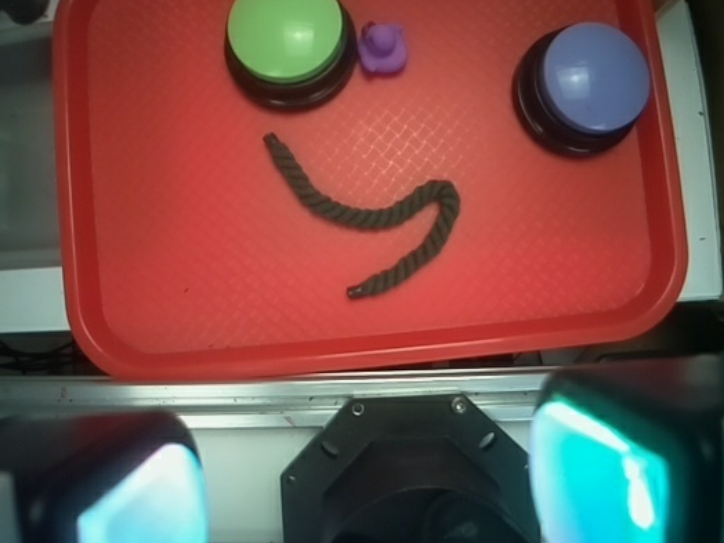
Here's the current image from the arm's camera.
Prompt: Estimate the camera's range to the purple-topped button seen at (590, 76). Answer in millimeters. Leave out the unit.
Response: 271

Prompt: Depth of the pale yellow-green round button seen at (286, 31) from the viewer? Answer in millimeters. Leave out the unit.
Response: 269

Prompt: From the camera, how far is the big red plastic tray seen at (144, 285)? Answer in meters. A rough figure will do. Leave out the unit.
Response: 0.30

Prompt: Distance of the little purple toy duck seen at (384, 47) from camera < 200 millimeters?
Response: No.

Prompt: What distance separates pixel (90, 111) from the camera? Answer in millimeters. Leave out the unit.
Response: 301

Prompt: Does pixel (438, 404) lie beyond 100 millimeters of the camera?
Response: Yes.

